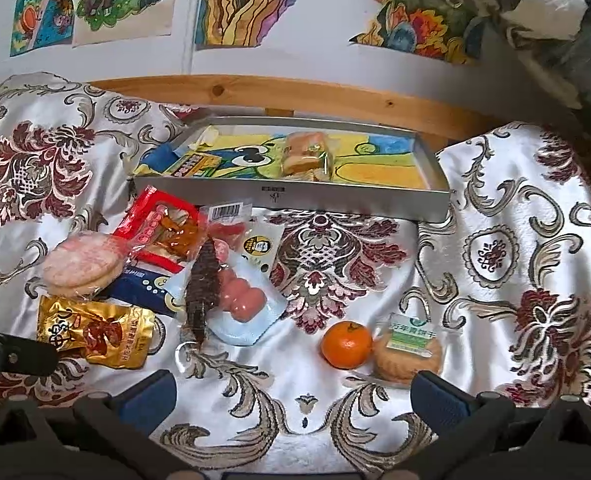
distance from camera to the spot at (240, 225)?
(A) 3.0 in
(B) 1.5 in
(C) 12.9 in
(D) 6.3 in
C
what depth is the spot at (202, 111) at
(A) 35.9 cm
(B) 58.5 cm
B
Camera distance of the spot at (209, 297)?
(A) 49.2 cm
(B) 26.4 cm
B
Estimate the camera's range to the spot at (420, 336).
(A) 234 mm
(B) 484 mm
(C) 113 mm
A
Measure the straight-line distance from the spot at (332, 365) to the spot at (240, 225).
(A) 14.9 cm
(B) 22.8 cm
A
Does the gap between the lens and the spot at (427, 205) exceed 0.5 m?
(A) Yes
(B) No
B
